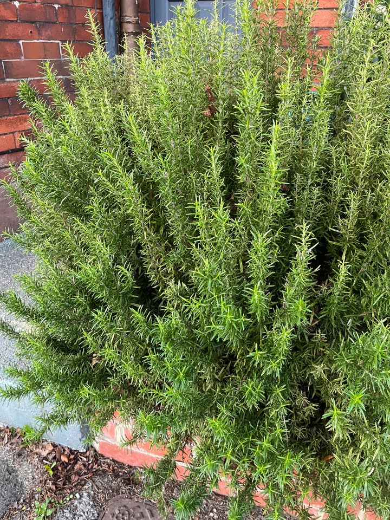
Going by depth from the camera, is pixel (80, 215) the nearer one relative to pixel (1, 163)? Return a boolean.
true
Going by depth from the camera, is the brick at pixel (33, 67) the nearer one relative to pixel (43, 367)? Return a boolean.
false
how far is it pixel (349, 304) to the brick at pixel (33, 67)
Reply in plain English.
From pixel (349, 304) to the brick at pixel (33, 67) it is 1.40 metres.
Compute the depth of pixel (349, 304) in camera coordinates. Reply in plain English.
The camera is separated from pixel (349, 304) by 1.06 metres.
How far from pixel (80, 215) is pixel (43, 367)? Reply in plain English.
Pixel (43, 367) and pixel (80, 215) sit about 0.33 metres from each other.
